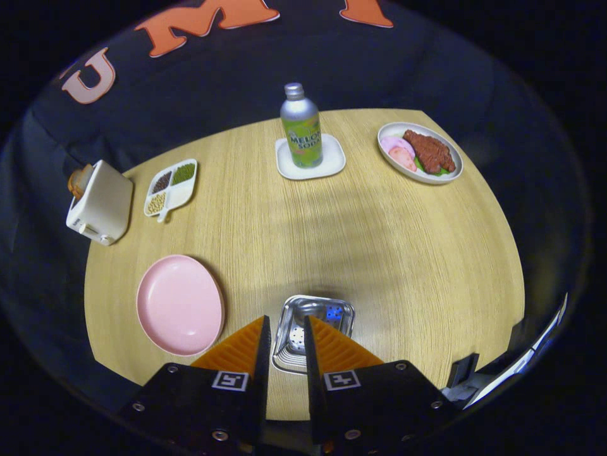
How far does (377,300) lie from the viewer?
0.272 m

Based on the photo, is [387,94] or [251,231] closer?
[251,231]

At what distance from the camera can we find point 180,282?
0.312 metres

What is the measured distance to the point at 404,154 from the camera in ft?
1.195

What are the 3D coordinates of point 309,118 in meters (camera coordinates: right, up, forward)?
(0.013, 0.193, 0.276)

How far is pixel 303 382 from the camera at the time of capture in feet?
0.742

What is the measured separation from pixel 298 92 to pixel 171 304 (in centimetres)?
45.4

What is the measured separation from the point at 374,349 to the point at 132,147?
3.425 feet

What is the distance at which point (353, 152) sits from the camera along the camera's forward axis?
16.17 inches

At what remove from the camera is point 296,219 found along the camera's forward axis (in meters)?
0.354

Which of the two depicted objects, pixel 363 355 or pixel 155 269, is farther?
pixel 155 269

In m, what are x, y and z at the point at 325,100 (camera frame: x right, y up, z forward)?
(0.077, 0.452, 0.524)

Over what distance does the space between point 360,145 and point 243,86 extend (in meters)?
0.389

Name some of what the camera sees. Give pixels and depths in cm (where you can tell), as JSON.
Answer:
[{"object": "soda bottle", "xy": [300, 126], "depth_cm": 28.9}, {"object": "white toaster", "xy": [100, 202]}, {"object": "pink plate", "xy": [179, 305], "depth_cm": 29.3}, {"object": "white square dish", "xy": [319, 170], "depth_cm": 39.6}, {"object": "metal cutlery holder", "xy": [346, 310]}]

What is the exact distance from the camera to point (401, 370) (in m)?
0.062

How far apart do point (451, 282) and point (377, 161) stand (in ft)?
0.984

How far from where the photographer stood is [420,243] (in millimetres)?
302

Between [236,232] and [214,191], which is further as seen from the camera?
[214,191]
